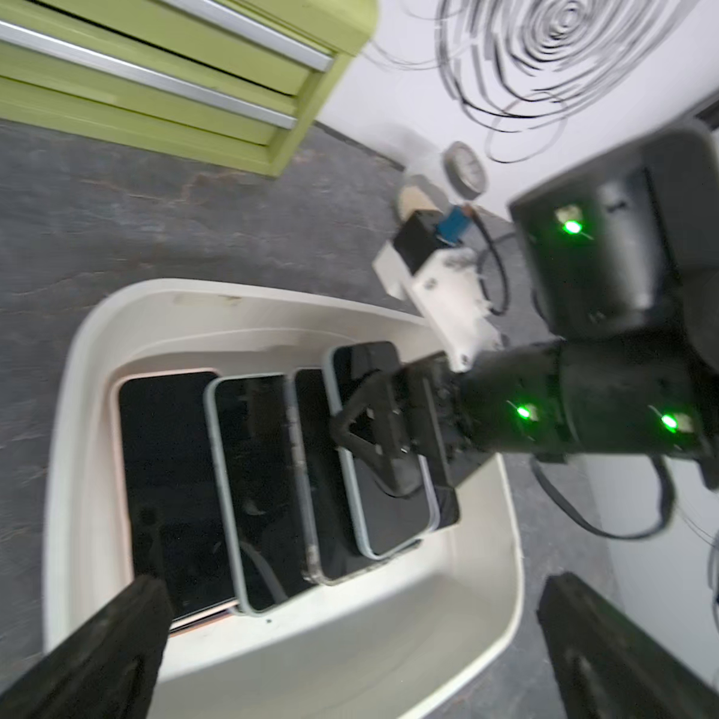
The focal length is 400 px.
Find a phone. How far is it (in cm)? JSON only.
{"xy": [247, 415], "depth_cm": 28.8}
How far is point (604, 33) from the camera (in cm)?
51.0
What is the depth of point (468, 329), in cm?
24.1
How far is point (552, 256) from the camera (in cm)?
15.5
